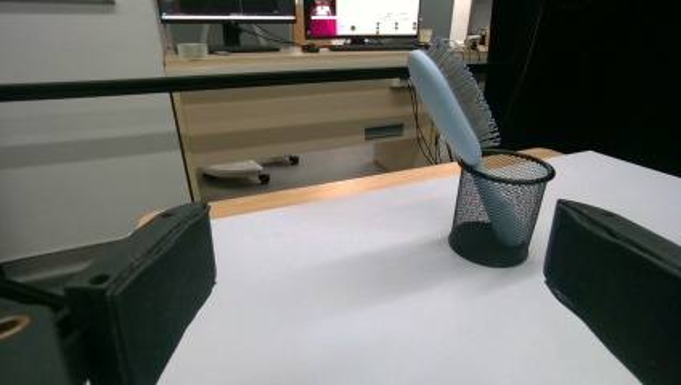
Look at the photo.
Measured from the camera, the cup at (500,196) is 318mm away.
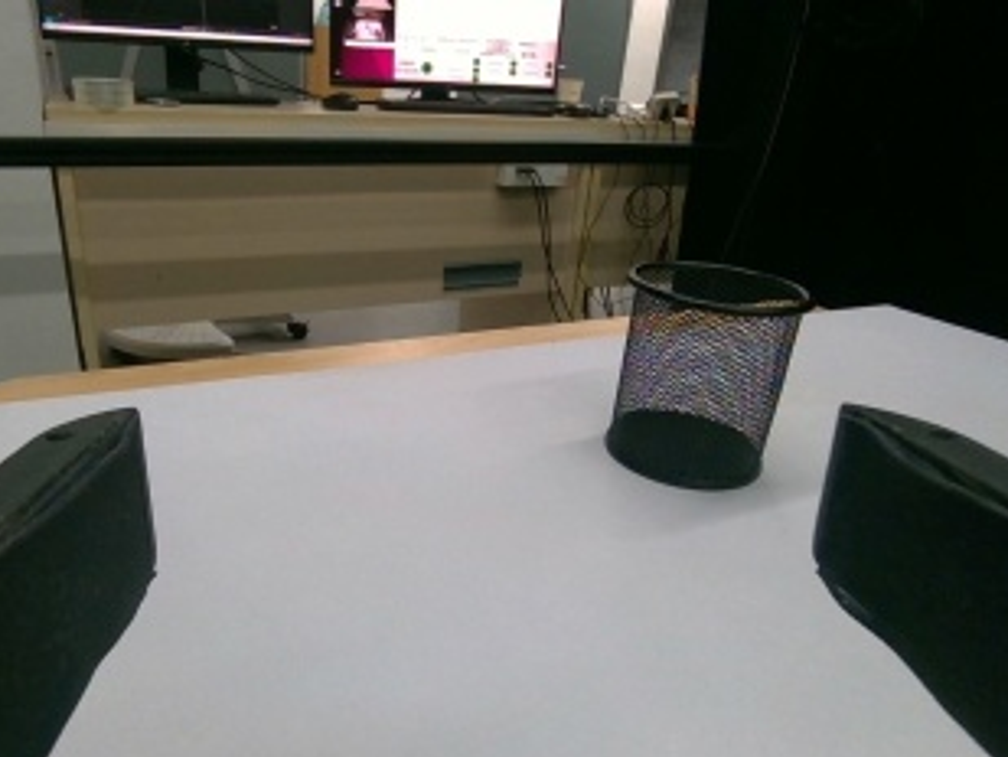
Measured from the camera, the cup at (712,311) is 322mm away.
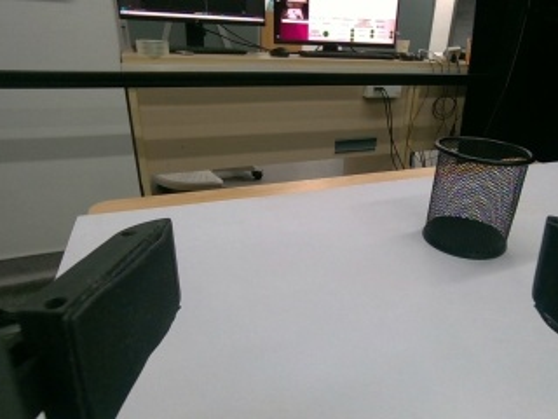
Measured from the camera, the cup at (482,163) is 320mm away.
